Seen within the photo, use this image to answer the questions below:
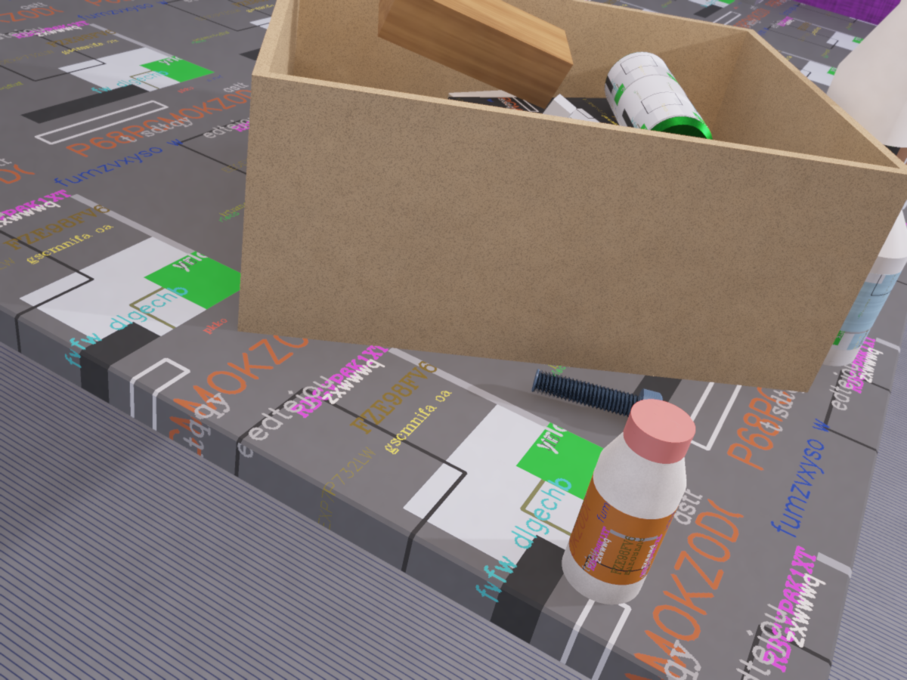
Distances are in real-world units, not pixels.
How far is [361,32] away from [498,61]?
14.0 centimetres

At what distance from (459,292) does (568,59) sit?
0.242 m

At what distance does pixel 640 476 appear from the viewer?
0.411m

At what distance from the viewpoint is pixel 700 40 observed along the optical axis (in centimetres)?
78.9

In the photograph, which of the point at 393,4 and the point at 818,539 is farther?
the point at 393,4

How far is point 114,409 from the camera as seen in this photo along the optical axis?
1.454m

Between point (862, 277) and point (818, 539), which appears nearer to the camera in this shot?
point (818, 539)

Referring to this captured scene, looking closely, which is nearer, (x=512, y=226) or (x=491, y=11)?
(x=512, y=226)

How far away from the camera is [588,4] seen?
0.765 metres

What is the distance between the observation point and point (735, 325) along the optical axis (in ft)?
1.992

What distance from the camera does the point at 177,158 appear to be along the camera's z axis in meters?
0.767

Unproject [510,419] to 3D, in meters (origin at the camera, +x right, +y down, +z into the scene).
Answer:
(0.035, 0.049, 0.559)

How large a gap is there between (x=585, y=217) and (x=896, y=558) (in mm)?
1236

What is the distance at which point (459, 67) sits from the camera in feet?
2.291

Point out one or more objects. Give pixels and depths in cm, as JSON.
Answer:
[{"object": "block", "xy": [482, 42], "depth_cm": 68.4}, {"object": "bolt", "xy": [590, 393], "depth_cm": 57.0}]

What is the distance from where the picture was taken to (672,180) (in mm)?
541

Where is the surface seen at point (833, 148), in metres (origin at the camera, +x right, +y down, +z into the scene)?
(0.266, -0.134, 0.633)

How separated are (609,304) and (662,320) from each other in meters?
0.040
